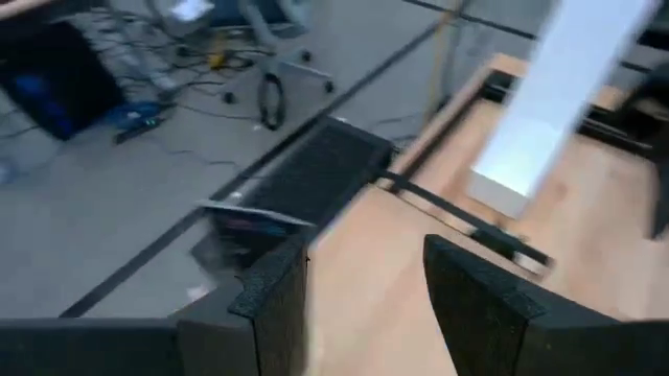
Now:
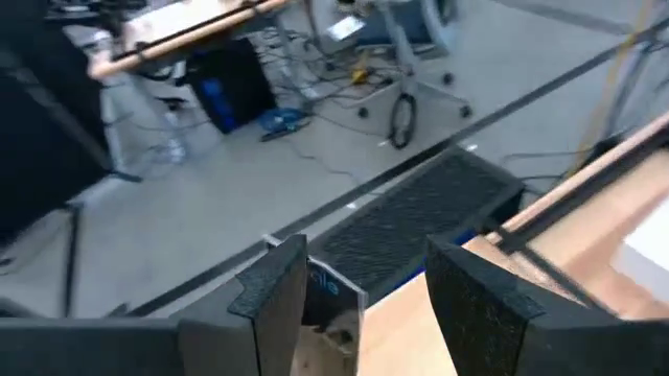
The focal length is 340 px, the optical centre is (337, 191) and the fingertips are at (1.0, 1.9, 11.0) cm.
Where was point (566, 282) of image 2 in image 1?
[446, 205]
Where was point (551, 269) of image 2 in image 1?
[433, 197]
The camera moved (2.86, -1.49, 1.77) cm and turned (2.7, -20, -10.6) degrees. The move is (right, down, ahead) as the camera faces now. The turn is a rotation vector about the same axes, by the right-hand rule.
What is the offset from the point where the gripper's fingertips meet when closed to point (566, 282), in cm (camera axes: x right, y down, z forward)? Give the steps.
Same point in image 1: (446, 205)
Lens distortion: small, but the parallax is too slight for a reliable depth
Depth by eye ≈ 27.1 cm
Right of the camera ≈ 18.5 cm
Down from the camera ≈ 7.4 cm
From the fingertips = (right, down, depth) − fingertips = (18.5, 7.4, 27.1) − (1.0, 1.9, 11.0) = (17.5, 5.5, 16.1) cm
Would the fingertips close on that exact spot? no
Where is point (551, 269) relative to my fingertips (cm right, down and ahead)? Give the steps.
Same point in image 1: (433, 197)
Lens distortion: small, but the parallax is too slight for a reliable depth
Depth by eye ≈ 28.0 cm
Right of the camera ≈ 17.9 cm
Down from the camera ≈ 6.6 cm
From the fingertips = (right, down, depth) − fingertips = (17.9, 6.6, 28.0) − (1.0, 1.9, 11.0) = (16.9, 4.7, 17.0) cm
Would the fingertips close on that exact spot? no
